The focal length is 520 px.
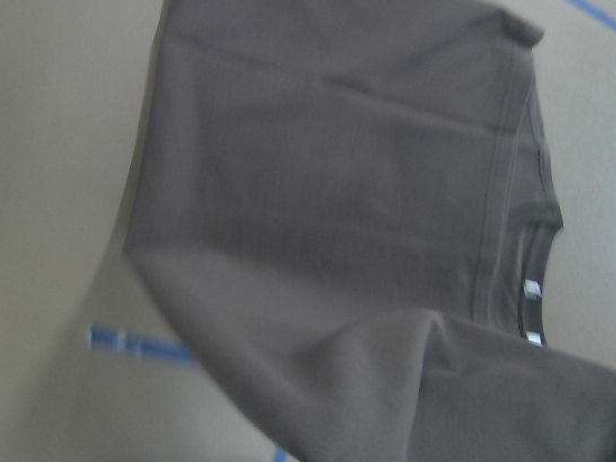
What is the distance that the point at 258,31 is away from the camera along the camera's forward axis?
38.2 centimetres

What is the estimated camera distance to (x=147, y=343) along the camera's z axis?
353 millimetres

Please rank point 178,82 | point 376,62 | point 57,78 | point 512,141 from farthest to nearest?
point 512,141 → point 376,62 → point 178,82 → point 57,78

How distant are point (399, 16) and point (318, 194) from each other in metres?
0.17

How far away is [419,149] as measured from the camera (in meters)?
0.43

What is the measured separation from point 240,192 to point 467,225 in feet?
0.65

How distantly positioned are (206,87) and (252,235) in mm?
111

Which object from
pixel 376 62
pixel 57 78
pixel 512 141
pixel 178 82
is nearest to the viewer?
pixel 57 78

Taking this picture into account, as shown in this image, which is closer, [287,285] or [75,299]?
[75,299]

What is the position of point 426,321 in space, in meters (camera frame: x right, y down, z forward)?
(0.063, 0.048, 0.280)

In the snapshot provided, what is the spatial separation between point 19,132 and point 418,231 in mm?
301

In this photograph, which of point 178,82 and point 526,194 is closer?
point 178,82

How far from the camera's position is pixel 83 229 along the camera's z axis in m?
0.34

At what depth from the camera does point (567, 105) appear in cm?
49.3

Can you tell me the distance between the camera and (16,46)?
0.33m

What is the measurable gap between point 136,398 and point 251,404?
171mm

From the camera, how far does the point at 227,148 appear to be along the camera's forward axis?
0.37 m

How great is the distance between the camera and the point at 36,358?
1.077 ft

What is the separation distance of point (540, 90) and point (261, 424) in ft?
1.36

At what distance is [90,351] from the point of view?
340 mm

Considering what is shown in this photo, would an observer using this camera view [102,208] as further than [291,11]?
No

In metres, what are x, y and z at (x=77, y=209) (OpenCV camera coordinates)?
(-0.152, -0.014, 0.338)

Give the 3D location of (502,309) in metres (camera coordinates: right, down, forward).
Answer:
(0.169, 0.068, 0.461)
